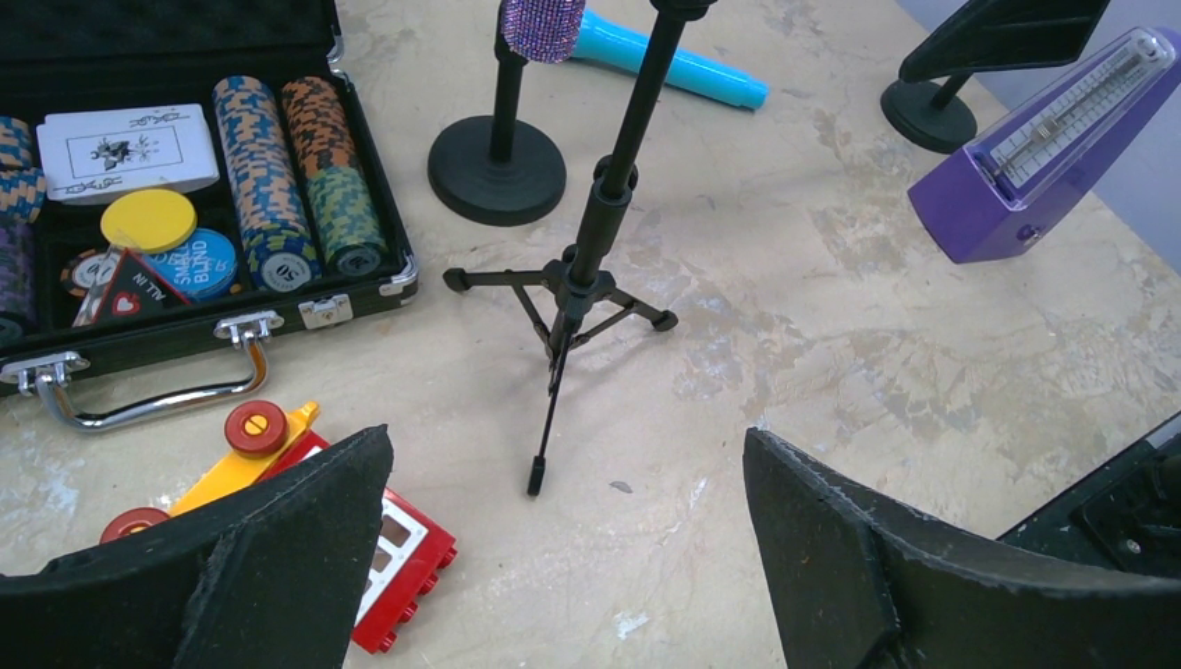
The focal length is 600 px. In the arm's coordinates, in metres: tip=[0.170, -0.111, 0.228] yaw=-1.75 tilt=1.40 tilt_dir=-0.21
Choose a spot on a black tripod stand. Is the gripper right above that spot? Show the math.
Black tripod stand: at (571, 278)
Going straight down, the gripper lands at: (501, 589)
Offset right in the image ~ 0.017 m
Offset up in the image ~ 0.140 m
Image right, in the arm's axes = (cos(yaw), sin(yaw)) = (cos(-1.75), sin(-1.75)) = (-0.178, -0.984)
Image up, in the arm's axes = (-sin(yaw), cos(yaw)) = (0.984, -0.178)
Move = offset right * image right + offset up * image up = 0.017 * (-0.178, -0.984) + 0.140 * (0.984, -0.178) = (0.135, -0.042) m
Goal = tip + move = (0.170, -0.111) + (0.135, -0.042) = (0.305, -0.153) m
Distance to move = sqrt(0.135**2 + (-0.042)**2) = 0.141 m
Lined up (within 0.02 m)? 0.141 >= 0.02, so no
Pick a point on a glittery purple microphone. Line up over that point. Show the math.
Glittery purple microphone: at (531, 34)
Going straight down, the gripper lands at: (501, 589)
Offset right in the image ~ -0.019 m (measured in the arm's xy plane; from this camera angle, the point appears right of the landing spot)
Offset up in the image ~ 0.215 m
Image right, in the arm's axes = (cos(yaw), sin(yaw)) = (cos(-1.75), sin(-1.75)) = (-0.178, -0.984)
Image up, in the arm's axes = (-sin(yaw), cos(yaw)) = (0.984, -0.178)
Move = offset right * image right + offset up * image up = -0.019 * (-0.178, -0.984) + 0.215 * (0.984, -0.178) = (0.215, -0.020) m
Goal = tip + move = (0.170, -0.111) + (0.215, -0.020) = (0.385, -0.131) m
Distance to move = sqrt(0.215**2 + (-0.020)**2) = 0.216 m
Lined up to begin with (within 0.02 m)? 0.216 >= 0.02, so no
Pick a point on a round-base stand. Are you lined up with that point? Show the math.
Round-base stand: at (502, 194)
Going straight down, the gripper lands at: (501, 589)
Offset right in the image ~ -0.025 m
Offset up in the image ~ 0.278 m
Image right, in the arm's axes = (cos(yaw), sin(yaw)) = (cos(-1.75), sin(-1.75)) = (-0.178, -0.984)
Image up, in the arm's axes = (-sin(yaw), cos(yaw)) = (0.984, -0.178)
Move = offset right * image right + offset up * image up = -0.025 * (-0.178, -0.984) + 0.278 * (0.984, -0.178) = (0.278, -0.025) m
Goal = tip + move = (0.170, -0.111) + (0.278, -0.025) = (0.448, -0.136) m
Distance to move = sqrt(0.278**2 + (-0.025)**2) = 0.279 m
Lined up (within 0.02 m)? 0.279 >= 0.02, so no
